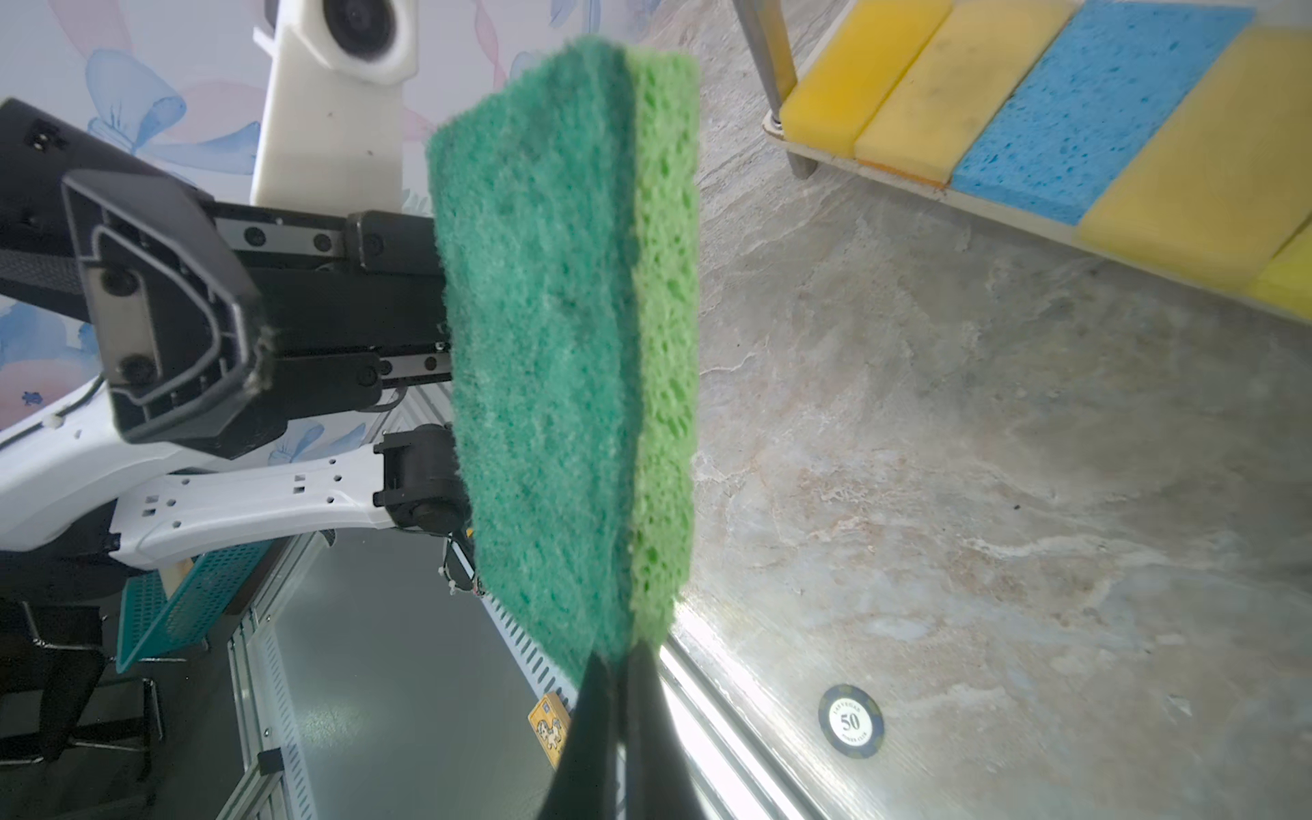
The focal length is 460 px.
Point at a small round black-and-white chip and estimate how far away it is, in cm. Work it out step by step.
Pixel: (851, 721)
Endpoints: (826, 737), (876, 706)
Size in pixels = sqrt((876 - 826)^2 + (737 - 706)^2) = 59 px
Physical size ≈ 4.0 cm
Depth = focal length * physical size / size in pixels = 460 * 4.0 / 59 = 31.2 cm
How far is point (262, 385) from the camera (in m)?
0.095
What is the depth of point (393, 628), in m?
0.570
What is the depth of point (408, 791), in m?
0.485
